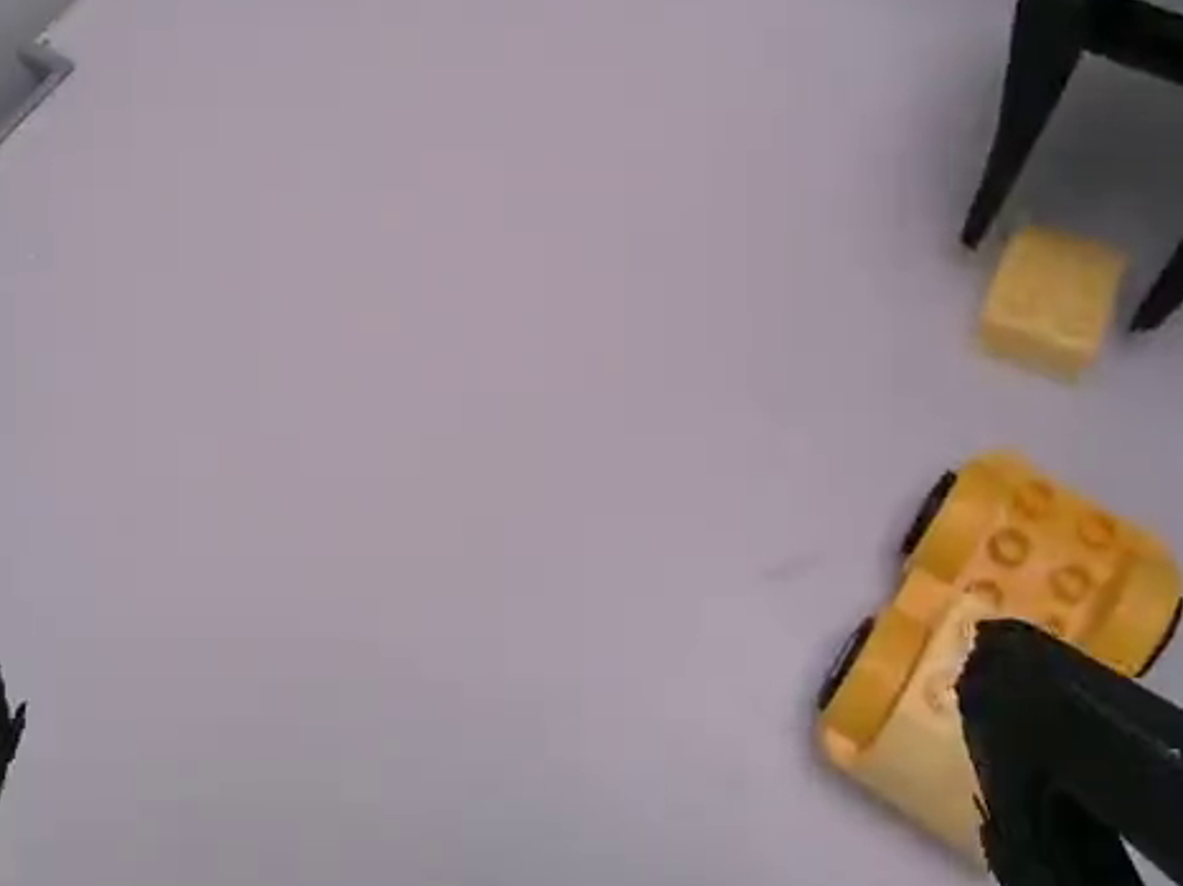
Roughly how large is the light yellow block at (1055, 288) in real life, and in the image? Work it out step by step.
Actual size ≈ 4.2 cm
Edge pixels: (1030, 366), (1072, 238)
Size in pixels = √((1072 - 1030)² + (366 - 238)²) = 135 px
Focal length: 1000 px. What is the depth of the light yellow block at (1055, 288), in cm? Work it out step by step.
Depth = focal length · actual size / size in pixels = 1000 · 4.2 / 135 = 31.1 cm
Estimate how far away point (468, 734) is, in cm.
27.1
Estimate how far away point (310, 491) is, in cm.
31.3
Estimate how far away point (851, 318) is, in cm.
31.7
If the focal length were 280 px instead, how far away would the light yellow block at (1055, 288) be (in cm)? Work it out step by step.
Depth = focal length · actual size / size in pixels = 280 · 4.2 / 135 = 8.7 cm
